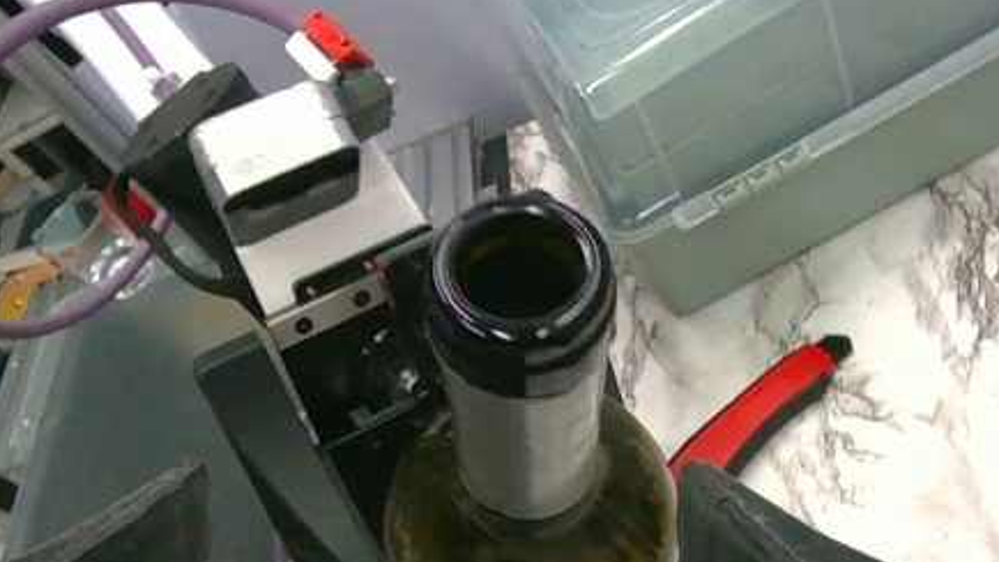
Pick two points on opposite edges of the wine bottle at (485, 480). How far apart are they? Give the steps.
True span ≈ 6.5 cm
Edges: (387, 508), (651, 435)
Span in pixels = √((651 − 387)² + (508 − 435)²) = 274 px
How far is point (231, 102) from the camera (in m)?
0.31
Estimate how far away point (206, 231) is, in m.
0.33
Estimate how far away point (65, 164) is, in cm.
273.7
